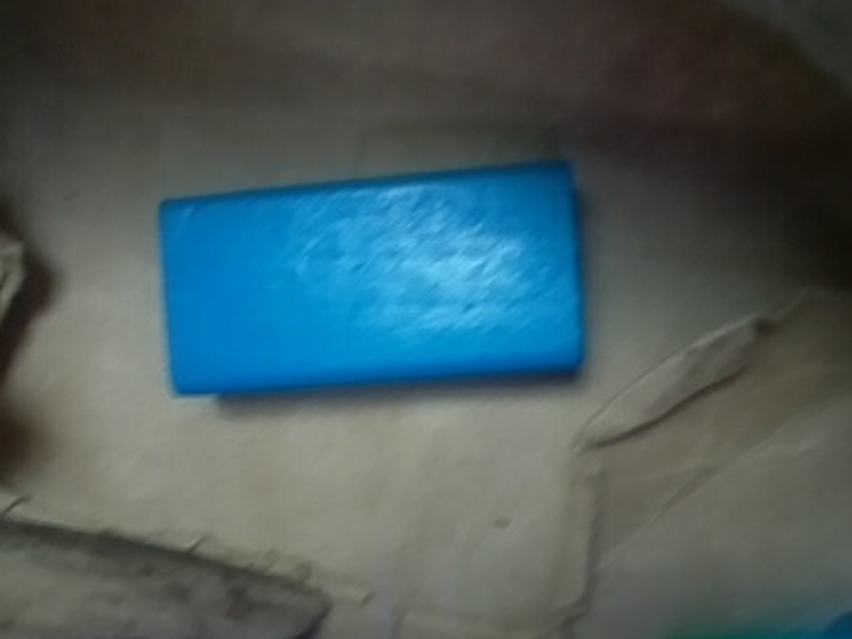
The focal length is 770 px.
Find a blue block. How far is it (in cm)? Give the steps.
Position in the image: (371, 276)
Endpoints: (166, 293), (582, 267)
Size in pixels = sqrt((582 - 166)^2 + (293 - 267)^2) = 417 px
Real size: about 6.1 cm
Depth = focal length * real size / size in pixels = 770 * 6.1 / 417 = 11.3 cm
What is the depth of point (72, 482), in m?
0.128
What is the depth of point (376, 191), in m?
0.110
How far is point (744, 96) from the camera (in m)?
0.109
